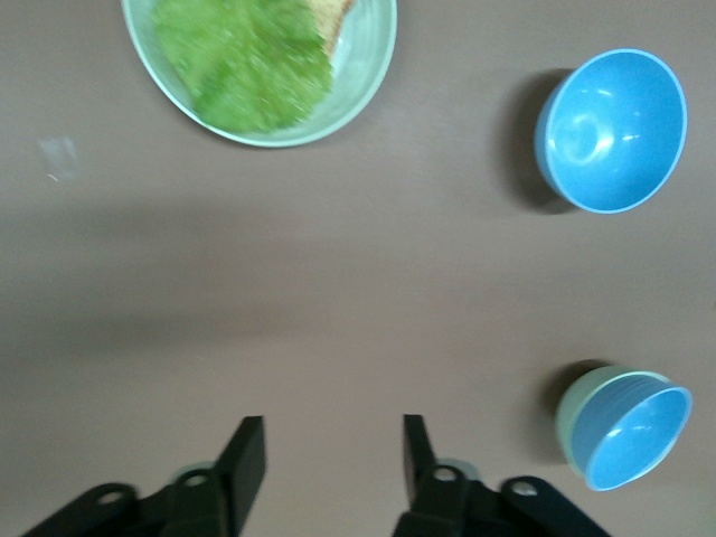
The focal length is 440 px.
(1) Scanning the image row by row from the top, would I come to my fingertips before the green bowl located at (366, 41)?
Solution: No
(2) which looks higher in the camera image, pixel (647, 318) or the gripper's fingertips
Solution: Pixel (647, 318)
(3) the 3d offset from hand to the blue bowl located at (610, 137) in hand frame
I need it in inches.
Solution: Right by 9.9 inches; up by 6.8 inches; forward by 10.6 inches
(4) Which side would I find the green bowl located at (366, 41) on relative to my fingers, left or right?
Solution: Right
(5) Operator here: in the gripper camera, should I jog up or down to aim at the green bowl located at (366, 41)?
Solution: Up
